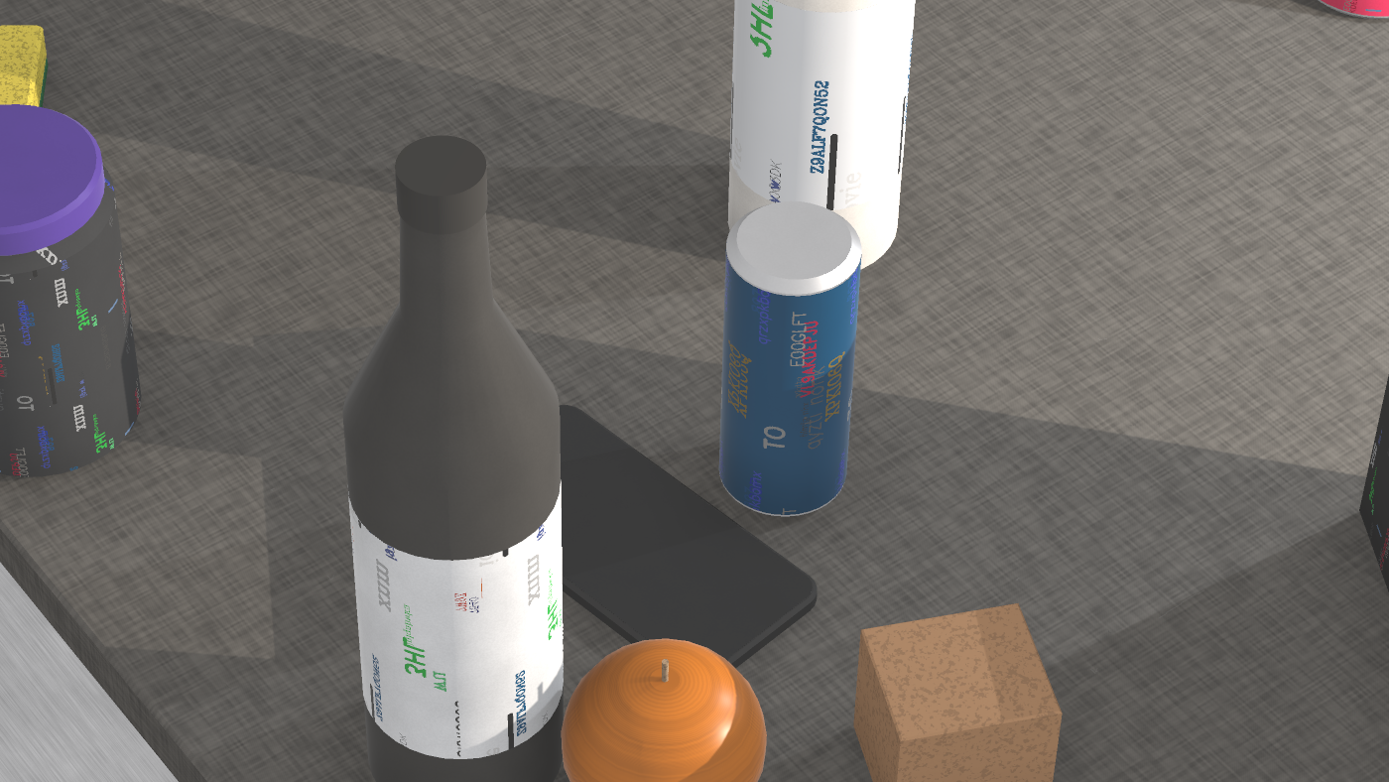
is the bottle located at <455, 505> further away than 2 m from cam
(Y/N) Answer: N
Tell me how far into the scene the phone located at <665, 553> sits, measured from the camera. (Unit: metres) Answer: 1.46 m
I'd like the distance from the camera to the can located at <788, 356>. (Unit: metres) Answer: 1.42 m
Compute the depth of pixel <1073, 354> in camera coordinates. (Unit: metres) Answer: 1.56 m
